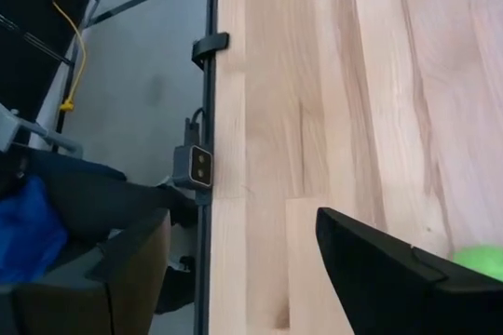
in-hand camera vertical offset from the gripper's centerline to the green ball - Down by 0.081 m
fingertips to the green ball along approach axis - 0.084 m
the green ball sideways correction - Right by 0.187 m
